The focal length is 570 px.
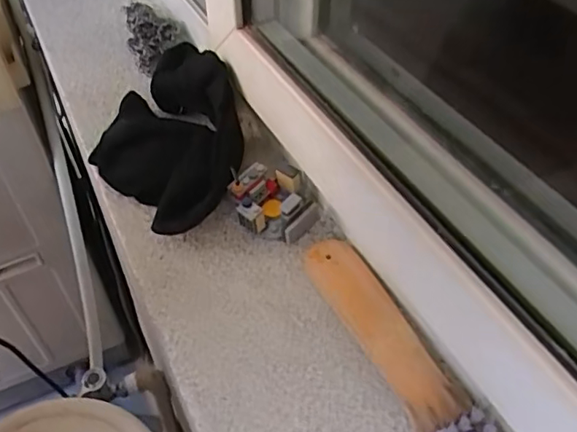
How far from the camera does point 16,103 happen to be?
68.8 cm

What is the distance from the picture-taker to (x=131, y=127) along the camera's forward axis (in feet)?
1.473

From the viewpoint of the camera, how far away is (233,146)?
44.0 cm

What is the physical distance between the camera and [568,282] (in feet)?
0.898

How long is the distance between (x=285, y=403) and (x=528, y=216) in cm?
17.0

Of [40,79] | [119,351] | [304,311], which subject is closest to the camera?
[304,311]

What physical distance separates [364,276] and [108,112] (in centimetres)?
28.4

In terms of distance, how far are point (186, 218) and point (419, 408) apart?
0.187 metres

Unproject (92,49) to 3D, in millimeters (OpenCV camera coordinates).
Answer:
(-207, -175, 568)

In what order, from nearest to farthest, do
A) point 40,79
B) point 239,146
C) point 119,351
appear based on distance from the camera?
1. point 239,146
2. point 40,79
3. point 119,351

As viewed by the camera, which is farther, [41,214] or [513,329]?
[41,214]

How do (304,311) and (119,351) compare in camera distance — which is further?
(119,351)

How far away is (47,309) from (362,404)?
819 millimetres

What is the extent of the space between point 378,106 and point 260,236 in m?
0.130

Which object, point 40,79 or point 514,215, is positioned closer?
point 514,215

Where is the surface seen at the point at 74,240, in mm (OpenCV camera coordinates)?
(-324, 37, 841)

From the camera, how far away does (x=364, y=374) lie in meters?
0.356

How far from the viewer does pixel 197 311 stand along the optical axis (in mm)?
385

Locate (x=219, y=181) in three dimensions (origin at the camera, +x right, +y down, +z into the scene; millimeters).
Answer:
(-53, -26, 422)

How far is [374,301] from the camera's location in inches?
14.69

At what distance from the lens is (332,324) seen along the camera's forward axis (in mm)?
375

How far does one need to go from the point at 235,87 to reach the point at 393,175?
18.8cm

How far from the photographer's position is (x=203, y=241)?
1.372 ft
